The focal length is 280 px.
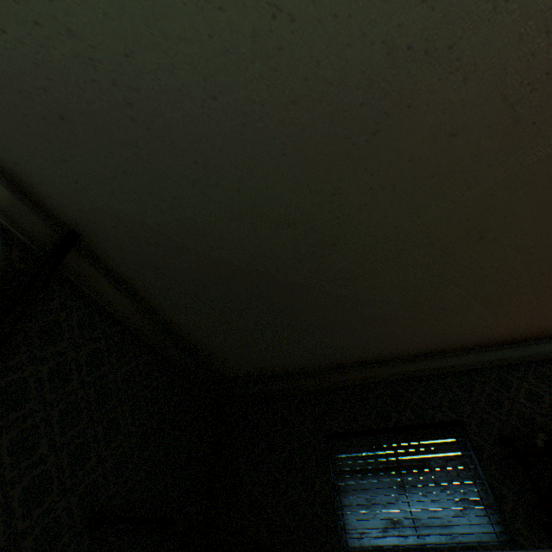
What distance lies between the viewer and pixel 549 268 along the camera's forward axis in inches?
109

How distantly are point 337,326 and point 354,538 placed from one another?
7.85ft

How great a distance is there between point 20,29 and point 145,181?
88 centimetres

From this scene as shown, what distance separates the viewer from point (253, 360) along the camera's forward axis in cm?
402

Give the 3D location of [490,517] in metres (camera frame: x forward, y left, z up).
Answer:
(2.97, -2.30, -2.60)

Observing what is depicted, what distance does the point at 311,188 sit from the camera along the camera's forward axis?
205 cm

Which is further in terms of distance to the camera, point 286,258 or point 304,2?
point 286,258

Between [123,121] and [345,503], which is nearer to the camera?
[123,121]

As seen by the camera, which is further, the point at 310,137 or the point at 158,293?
the point at 158,293

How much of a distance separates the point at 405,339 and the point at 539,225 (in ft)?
6.34

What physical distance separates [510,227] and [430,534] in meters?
3.29

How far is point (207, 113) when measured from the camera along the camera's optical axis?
167 cm

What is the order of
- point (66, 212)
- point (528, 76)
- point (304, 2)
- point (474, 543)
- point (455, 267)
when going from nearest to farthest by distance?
1. point (304, 2)
2. point (528, 76)
3. point (66, 212)
4. point (455, 267)
5. point (474, 543)

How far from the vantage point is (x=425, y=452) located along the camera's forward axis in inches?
137

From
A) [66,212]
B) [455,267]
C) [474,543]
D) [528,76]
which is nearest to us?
[528,76]

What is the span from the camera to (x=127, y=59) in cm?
147

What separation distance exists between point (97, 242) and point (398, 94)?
2492 millimetres

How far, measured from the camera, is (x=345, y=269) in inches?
106

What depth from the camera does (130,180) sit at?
1962 mm

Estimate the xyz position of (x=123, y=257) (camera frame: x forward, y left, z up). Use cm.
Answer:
(249, 137, 17)

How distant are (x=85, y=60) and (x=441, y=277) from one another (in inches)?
127

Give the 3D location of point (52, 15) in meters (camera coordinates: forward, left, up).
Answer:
(1.34, 1.08, 1.26)

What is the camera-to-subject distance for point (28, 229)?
2.05 meters
